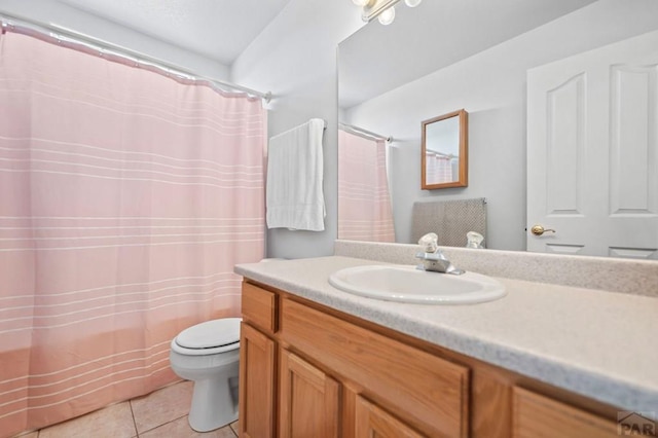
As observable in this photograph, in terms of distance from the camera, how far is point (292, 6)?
5.79 ft

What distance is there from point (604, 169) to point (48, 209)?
7.24ft

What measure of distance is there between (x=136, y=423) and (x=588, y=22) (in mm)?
2419

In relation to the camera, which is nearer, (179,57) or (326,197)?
(326,197)

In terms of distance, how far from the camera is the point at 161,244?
1684 millimetres

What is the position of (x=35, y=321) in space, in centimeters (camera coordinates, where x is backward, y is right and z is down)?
(-134, -142, 49)

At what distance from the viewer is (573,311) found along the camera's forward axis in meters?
0.58

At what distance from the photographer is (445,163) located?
1.11 metres

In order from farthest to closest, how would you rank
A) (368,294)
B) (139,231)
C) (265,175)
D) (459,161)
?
(265,175), (139,231), (459,161), (368,294)

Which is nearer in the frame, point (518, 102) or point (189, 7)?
point (518, 102)

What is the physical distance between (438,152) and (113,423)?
2018mm

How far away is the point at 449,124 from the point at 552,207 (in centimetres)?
46

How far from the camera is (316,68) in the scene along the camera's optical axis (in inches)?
65.5

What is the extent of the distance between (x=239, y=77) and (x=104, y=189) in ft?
4.61

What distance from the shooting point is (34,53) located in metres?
1.34

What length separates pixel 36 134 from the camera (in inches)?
52.8

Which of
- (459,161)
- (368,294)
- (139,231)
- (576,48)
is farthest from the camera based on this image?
(139,231)

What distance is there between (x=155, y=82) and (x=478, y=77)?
5.72 feet

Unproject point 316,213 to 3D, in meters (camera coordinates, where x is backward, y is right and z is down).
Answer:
(-1.62, -0.07, -0.03)

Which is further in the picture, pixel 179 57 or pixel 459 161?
pixel 179 57

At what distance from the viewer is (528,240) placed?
91 centimetres

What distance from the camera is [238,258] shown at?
195 cm

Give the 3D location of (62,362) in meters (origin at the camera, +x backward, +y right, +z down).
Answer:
(-1.40, -1.34, 0.72)
